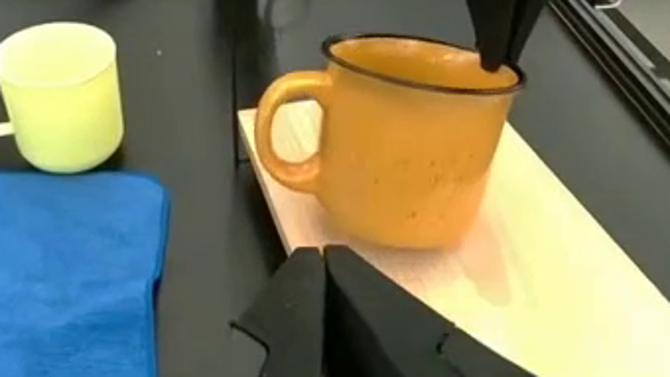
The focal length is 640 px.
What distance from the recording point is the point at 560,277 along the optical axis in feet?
1.388

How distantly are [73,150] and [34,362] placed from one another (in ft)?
0.531

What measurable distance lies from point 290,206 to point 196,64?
8.97 inches

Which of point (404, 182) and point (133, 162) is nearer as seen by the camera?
point (404, 182)

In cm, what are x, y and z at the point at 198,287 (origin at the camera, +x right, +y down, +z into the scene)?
(-9.0, 6.4, 41.0)

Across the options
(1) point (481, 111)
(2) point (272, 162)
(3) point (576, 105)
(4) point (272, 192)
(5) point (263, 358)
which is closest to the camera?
(5) point (263, 358)

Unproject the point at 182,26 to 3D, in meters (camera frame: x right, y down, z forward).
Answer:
(-0.160, -0.169, 0.639)

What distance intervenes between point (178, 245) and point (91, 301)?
0.072 metres

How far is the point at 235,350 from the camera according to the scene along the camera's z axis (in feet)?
0.219

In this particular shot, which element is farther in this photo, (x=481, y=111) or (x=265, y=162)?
(x=265, y=162)

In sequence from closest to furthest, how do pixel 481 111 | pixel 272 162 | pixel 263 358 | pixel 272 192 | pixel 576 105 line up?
pixel 263 358 → pixel 481 111 → pixel 272 162 → pixel 272 192 → pixel 576 105

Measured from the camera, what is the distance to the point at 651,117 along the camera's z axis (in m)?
0.595

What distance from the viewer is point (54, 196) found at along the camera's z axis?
448 millimetres

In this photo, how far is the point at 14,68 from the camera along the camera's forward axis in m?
0.424

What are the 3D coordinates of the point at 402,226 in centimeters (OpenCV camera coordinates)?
(3.9, 2.2, 38.7)

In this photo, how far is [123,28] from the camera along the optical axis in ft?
2.052

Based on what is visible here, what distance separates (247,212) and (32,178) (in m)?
0.168

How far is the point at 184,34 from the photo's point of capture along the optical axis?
62.7 cm

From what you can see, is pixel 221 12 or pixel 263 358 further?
pixel 221 12

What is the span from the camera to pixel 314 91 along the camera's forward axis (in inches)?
13.94

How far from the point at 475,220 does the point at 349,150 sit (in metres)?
0.123

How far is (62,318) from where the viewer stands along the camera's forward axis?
37.5 cm

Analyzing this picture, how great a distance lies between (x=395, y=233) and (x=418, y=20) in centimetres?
37.2
